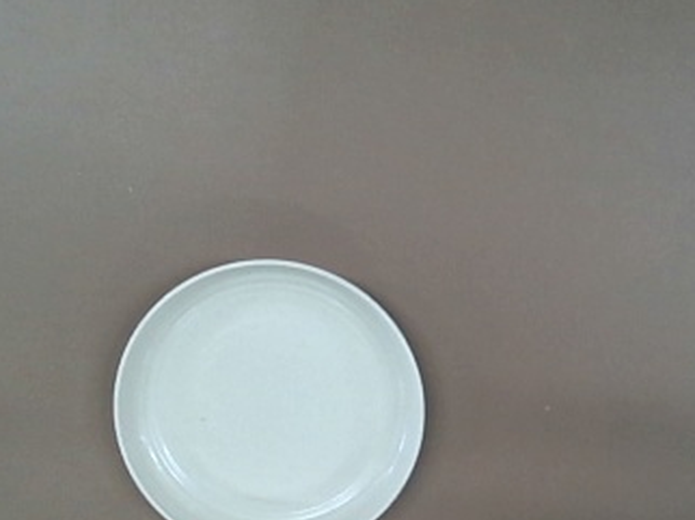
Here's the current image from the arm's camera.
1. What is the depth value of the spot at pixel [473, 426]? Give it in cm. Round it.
55 centimetres
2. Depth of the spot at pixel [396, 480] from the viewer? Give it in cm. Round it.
53 centimetres
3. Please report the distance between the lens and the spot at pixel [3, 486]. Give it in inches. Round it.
22 inches
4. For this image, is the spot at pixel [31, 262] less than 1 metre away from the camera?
Yes
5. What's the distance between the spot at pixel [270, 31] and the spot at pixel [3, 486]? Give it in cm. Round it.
35 centimetres
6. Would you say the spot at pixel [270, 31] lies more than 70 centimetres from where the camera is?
No
